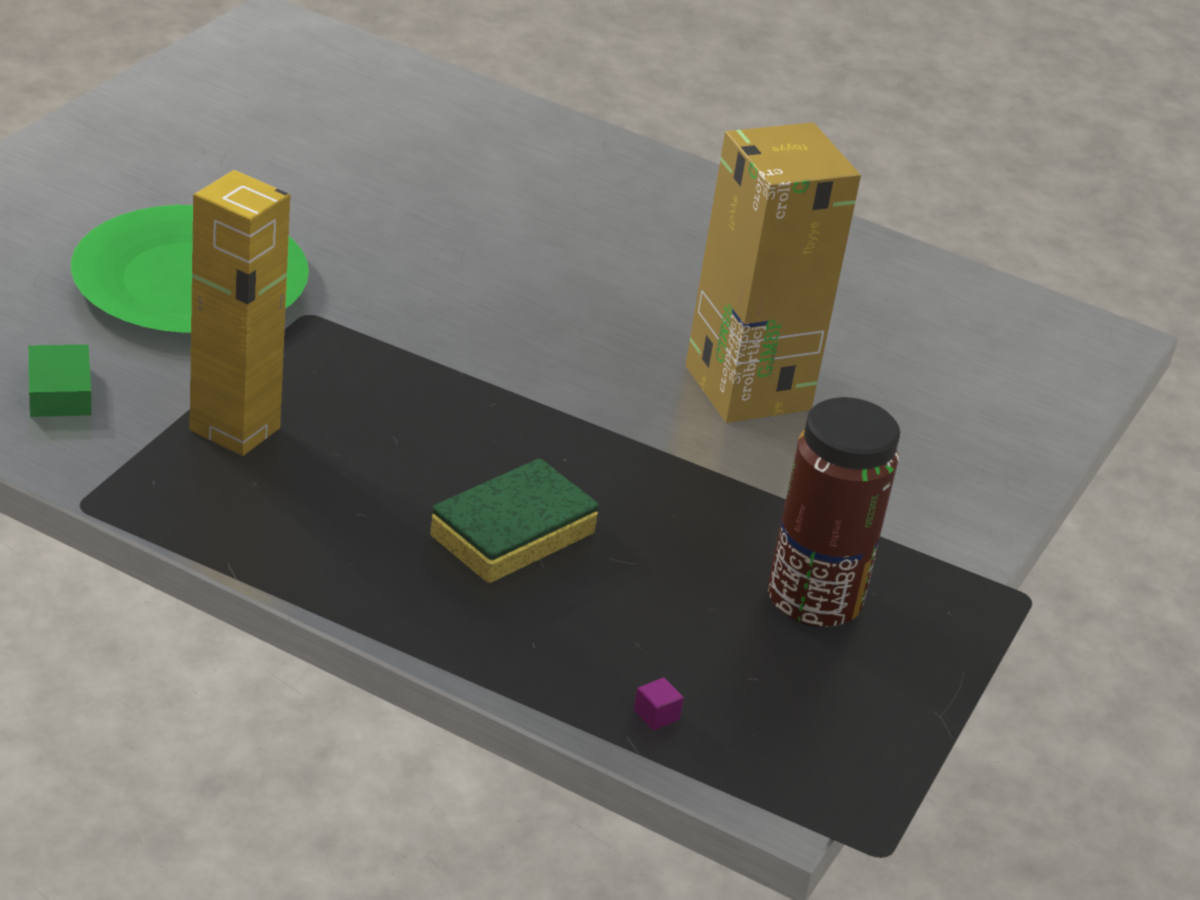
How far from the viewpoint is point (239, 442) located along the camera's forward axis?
4.984 feet

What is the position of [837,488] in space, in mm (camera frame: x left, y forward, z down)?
(-140, 1384, 23)

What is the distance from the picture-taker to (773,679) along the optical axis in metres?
1.412

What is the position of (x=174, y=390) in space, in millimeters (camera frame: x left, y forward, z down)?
(285, 1574, -40)

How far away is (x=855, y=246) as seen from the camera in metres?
1.827

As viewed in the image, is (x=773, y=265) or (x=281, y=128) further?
(x=281, y=128)

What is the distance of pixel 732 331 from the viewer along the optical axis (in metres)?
1.587

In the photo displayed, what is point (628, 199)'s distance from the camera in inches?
72.58

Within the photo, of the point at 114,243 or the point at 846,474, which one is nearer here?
the point at 846,474

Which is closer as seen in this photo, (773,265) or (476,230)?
(773,265)

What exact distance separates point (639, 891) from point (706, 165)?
849mm

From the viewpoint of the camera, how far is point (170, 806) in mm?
2422

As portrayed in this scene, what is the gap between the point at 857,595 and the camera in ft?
4.736

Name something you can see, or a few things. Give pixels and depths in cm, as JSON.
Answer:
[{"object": "block", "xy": [658, 703], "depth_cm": 135.4}, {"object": "box", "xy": [238, 310], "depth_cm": 146.0}]

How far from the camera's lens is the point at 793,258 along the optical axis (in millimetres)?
1550

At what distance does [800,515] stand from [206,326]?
394 millimetres

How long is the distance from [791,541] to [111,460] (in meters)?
0.440

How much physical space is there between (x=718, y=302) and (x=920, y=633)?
0.924ft
